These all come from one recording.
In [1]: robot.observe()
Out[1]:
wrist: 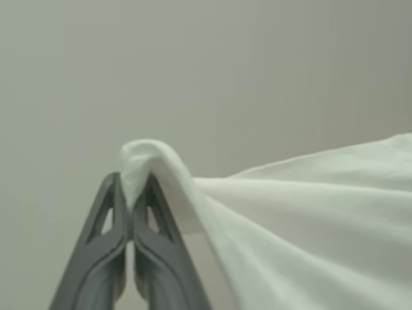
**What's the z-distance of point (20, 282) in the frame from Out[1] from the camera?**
Roughly 338 mm.

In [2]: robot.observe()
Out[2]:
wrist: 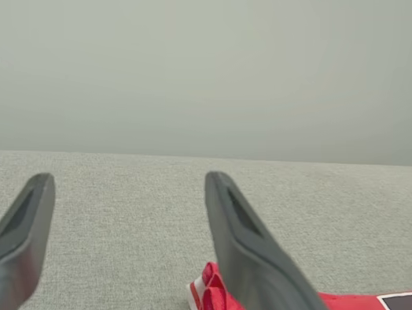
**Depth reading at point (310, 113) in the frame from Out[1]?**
Roughly 404 mm.

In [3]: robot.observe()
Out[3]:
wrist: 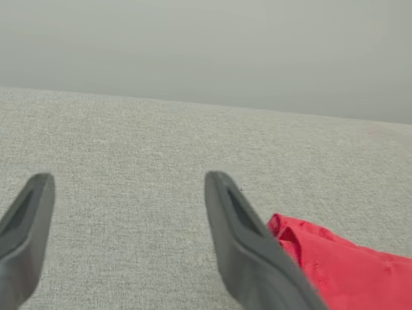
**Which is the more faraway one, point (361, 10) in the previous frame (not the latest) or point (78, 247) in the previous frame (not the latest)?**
Point (361, 10) in the previous frame (not the latest).

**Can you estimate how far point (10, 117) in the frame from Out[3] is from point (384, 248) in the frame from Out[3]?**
Roughly 331 mm.

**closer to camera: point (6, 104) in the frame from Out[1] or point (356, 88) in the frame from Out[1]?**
Point (6, 104) in the frame from Out[1].

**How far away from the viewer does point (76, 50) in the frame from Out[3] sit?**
Roughly 631 mm.

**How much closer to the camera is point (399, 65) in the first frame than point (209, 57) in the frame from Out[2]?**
263 mm.

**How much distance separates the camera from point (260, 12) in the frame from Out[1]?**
Roughly 382 mm.

